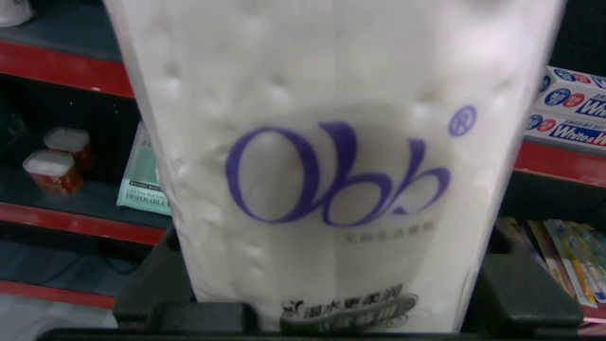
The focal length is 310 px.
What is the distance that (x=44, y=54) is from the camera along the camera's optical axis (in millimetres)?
393

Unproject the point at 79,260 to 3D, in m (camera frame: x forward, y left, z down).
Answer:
(1.015, 0.729, 0.296)

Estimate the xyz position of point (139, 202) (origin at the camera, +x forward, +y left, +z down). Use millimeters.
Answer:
(715, 372, 73)

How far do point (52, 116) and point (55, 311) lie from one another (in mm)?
636

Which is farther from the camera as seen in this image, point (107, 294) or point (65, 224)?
point (107, 294)

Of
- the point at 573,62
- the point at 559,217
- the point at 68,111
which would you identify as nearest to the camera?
the point at 573,62

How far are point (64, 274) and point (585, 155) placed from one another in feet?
4.354

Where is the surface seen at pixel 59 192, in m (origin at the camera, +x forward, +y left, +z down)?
(0.730, 0.571, 0.052)

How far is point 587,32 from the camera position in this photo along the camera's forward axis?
1.964 feet

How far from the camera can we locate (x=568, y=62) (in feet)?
2.071

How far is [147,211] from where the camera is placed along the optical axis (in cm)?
72.7

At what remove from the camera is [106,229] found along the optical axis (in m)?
0.715

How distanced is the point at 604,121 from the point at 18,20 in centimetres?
79.7

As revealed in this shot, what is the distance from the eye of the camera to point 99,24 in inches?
17.87

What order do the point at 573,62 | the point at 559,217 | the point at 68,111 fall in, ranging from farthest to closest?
1. the point at 559,217
2. the point at 68,111
3. the point at 573,62

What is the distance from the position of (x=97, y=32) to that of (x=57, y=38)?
4.8cm

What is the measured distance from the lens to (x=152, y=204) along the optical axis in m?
0.716

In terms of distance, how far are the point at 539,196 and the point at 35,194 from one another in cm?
132.5

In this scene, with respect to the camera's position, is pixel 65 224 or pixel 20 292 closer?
pixel 65 224

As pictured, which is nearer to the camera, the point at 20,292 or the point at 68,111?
the point at 68,111

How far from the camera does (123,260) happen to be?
101.8 centimetres

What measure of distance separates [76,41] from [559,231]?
1.148 meters

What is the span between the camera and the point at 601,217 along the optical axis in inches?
35.60
